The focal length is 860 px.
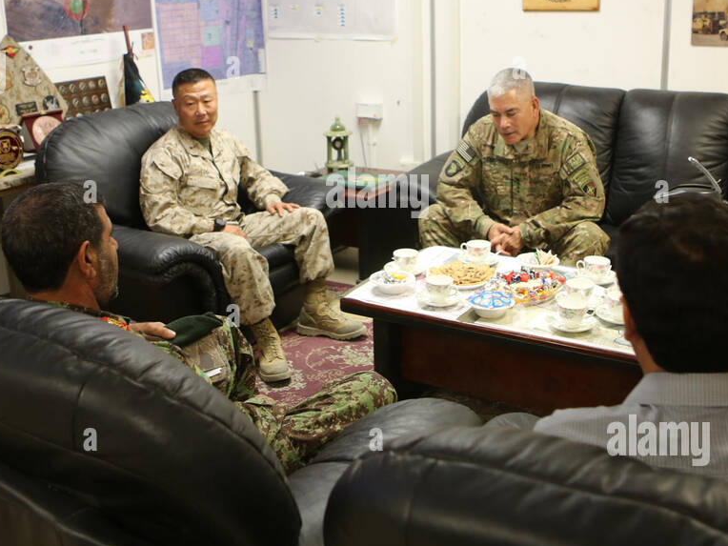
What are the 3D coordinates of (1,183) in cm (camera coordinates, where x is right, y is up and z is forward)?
(-147, 36, 349)

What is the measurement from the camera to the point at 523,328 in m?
2.53

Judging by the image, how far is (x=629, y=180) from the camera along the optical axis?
12.8ft

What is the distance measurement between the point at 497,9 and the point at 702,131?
130 cm

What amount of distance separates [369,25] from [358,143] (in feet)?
2.28

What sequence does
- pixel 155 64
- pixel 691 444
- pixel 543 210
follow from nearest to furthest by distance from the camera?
pixel 691 444 → pixel 543 210 → pixel 155 64

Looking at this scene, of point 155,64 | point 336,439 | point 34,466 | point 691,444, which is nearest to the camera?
point 691,444

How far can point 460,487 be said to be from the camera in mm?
967

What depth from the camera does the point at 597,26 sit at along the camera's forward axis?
420cm

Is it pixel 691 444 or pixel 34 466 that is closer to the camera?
pixel 691 444

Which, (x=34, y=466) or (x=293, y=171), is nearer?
(x=34, y=466)

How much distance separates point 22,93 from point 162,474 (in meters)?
3.12

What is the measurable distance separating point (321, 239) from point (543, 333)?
1445 millimetres

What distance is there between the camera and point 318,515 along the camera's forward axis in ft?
5.14

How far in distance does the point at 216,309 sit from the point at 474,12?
222 cm

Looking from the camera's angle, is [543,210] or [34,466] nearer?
[34,466]

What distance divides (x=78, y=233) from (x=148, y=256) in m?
1.41

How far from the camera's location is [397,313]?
271cm

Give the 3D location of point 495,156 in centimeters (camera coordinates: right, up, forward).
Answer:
(55, 49, 358)

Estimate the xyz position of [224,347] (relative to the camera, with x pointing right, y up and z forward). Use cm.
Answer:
(-33, -18, 207)

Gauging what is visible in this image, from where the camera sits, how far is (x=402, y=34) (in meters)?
4.75

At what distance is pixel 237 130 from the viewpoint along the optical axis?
207 inches

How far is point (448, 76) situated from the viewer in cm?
468
